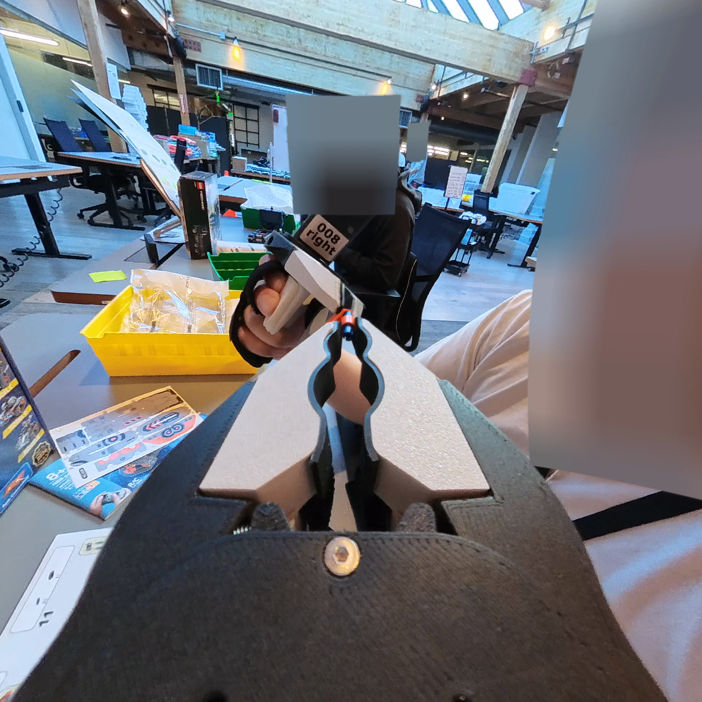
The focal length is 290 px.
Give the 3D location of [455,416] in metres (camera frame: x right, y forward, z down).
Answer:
(0.029, 0.082, 0.018)

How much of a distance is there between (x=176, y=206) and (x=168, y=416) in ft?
3.241

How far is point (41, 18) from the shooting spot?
4.636 meters

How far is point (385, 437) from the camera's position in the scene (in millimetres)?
76

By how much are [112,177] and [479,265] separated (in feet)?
16.962

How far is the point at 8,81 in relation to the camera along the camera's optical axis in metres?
4.416

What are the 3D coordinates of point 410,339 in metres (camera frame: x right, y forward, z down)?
(0.314, 1.566, -0.059)

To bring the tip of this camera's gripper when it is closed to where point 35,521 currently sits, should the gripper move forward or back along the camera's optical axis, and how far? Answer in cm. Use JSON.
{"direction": "forward", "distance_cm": 18.8}

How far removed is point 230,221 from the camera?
1.646 m

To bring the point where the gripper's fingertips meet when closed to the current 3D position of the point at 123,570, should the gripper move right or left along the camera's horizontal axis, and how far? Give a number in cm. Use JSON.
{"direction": "left", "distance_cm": 4.0}

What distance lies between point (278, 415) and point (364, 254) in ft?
3.706

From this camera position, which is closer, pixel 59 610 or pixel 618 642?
pixel 618 642

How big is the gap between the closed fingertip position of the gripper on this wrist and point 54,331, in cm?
81.4

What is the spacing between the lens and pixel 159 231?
4.021ft

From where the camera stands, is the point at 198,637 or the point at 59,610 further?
the point at 59,610

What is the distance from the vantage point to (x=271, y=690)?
0.123 ft

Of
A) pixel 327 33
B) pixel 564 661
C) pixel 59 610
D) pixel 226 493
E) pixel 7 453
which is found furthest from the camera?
pixel 327 33

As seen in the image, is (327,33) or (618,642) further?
(327,33)

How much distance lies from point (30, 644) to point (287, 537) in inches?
16.12

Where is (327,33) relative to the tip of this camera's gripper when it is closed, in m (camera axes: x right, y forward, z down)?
(-0.370, 4.470, -4.975)

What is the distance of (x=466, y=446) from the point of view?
74mm

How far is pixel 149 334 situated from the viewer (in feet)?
1.684

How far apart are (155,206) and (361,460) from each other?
18.731 feet

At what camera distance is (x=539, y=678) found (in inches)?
1.50

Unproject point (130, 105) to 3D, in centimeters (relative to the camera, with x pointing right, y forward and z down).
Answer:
(-325.7, 435.4, -363.0)

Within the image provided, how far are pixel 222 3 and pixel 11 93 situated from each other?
351.8 cm

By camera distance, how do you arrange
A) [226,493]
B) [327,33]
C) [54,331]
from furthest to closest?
1. [327,33]
2. [54,331]
3. [226,493]
